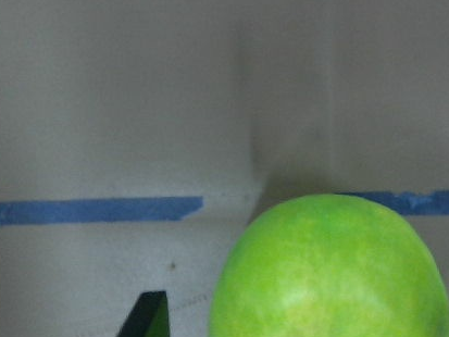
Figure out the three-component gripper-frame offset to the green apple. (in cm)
Estimate: 0.2 cm right, 1.3 cm up and 2.3 cm back.
